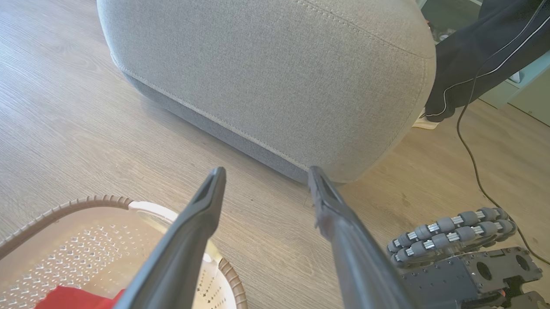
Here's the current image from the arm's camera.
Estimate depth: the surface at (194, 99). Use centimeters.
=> 38.2 centimeters.
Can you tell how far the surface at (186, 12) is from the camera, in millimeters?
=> 286 millimeters.
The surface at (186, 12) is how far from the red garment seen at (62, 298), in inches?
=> 15.5 inches.
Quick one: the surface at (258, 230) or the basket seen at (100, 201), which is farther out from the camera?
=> The surface at (258, 230).
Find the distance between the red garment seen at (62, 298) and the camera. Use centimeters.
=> 23.4 centimeters.
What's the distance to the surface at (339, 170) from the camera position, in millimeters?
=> 363 millimeters.
